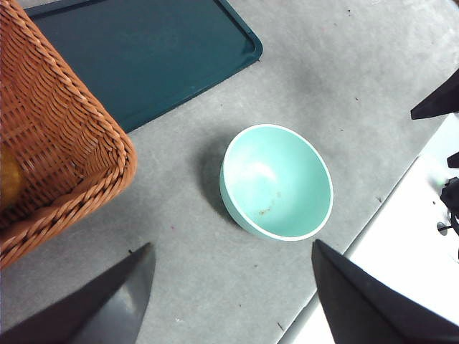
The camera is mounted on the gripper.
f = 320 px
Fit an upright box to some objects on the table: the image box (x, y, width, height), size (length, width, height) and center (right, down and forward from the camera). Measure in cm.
mint green bowl: [219, 124, 114, 117], [12.4, 11.4, 5.2], [4.2, 1.4, 34.2] cm

